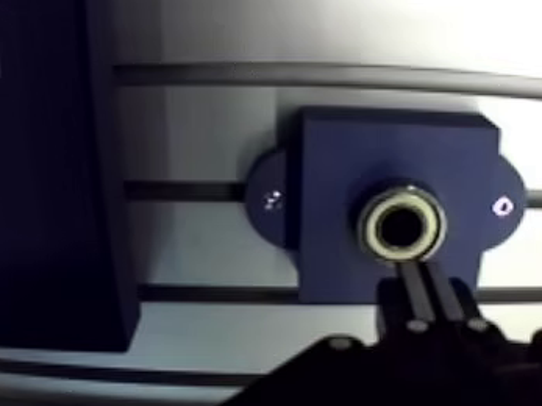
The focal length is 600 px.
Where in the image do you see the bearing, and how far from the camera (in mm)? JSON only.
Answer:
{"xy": [369, 225], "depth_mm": 219}

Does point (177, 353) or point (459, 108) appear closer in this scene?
point (459, 108)

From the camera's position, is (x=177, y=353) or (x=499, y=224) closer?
(x=499, y=224)

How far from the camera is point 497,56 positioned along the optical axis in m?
0.224

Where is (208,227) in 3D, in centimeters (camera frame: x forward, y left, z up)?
(25.8, 2.7, -1.0)

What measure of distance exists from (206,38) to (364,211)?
0.295ft

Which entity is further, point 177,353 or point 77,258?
point 177,353

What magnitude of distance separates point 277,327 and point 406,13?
5.96 inches

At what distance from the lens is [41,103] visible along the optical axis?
0.755ft

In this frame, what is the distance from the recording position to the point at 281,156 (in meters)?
0.234

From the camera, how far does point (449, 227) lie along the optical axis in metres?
0.227

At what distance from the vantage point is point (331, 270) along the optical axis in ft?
0.769

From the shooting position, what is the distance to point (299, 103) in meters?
0.235

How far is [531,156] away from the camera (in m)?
0.240

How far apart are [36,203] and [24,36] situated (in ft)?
0.236

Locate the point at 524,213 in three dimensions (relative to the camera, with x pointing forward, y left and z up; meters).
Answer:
(0.238, -0.107, -0.004)

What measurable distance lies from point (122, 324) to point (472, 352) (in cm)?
16.2

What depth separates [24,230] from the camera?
25.1 centimetres
